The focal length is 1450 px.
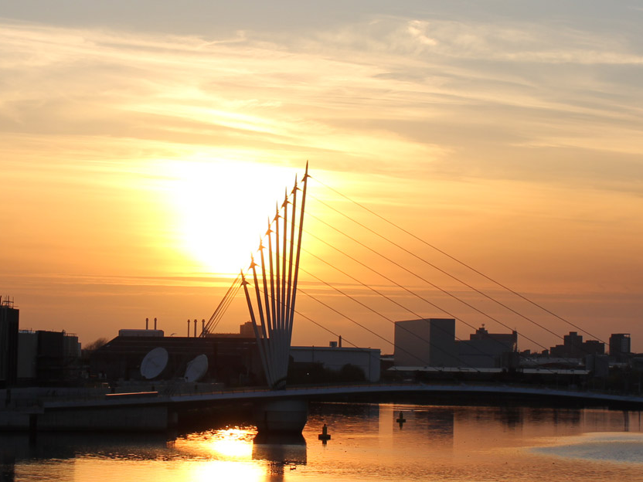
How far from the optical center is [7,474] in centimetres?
7809

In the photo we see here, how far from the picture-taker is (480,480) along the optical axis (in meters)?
80.1

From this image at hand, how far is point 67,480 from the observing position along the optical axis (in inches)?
2973

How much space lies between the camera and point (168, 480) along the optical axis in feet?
255
